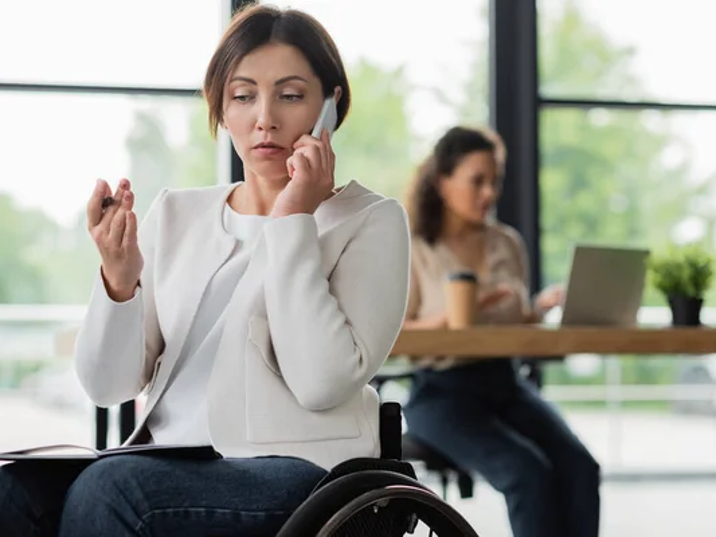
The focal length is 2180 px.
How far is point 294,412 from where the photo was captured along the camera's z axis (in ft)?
9.79

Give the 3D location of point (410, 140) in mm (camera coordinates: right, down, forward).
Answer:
(208, -510, 8650)

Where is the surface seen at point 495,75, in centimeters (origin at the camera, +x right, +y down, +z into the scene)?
(54, -76, 856)

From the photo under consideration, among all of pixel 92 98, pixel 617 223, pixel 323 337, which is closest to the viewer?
pixel 323 337

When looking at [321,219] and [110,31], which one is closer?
[321,219]

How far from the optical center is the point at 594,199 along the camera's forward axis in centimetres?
950

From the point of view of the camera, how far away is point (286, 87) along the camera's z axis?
3336mm

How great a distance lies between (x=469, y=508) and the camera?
987 centimetres

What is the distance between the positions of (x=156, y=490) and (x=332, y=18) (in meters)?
5.91

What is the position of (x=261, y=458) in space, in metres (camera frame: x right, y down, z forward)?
(-0.13, 0.25, 2.90)

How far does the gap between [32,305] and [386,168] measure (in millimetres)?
1543

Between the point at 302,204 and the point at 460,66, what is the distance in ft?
18.2

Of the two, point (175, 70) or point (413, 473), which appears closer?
point (413, 473)

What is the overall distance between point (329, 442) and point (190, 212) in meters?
0.65

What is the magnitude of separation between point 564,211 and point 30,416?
331 centimetres

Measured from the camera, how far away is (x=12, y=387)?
1061 cm

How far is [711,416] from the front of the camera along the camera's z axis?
14.2 meters

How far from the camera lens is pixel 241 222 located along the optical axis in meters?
3.45

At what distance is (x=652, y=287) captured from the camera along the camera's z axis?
19.6 ft

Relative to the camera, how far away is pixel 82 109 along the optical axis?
317 inches

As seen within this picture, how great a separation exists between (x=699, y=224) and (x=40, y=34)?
3353 mm

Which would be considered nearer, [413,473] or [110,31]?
[413,473]

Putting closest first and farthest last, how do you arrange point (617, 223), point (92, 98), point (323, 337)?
point (323, 337), point (92, 98), point (617, 223)
